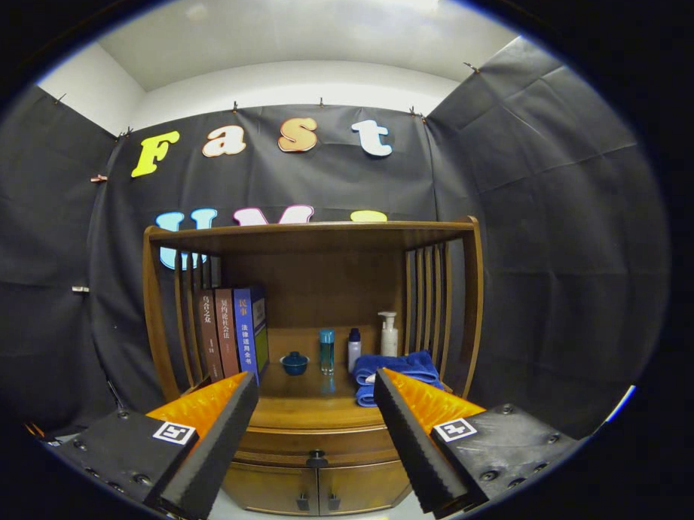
The surface at (x=343, y=370) is how far from the camera, in millimetres? Number only. Answer: 599
Figure out whether the surface at (x=247, y=144) or the wooden worktop at (x=310, y=410) is nearer the camera. Answer: wooden worktop at (x=310, y=410)
I'd like the distance from the camera to the surface at (x=328, y=421). Report lengths in millimetres. Number only. Answer: 350
Say how much deeper the surface at (x=361, y=123) sits than the surface at (x=197, y=410). Report lengths in millimetres. Number only. Answer: 1122
Between the surface at (x=447, y=425) and the surface at (x=338, y=89), which is further from where the shot was taken? Answer: surface at (x=338, y=89)
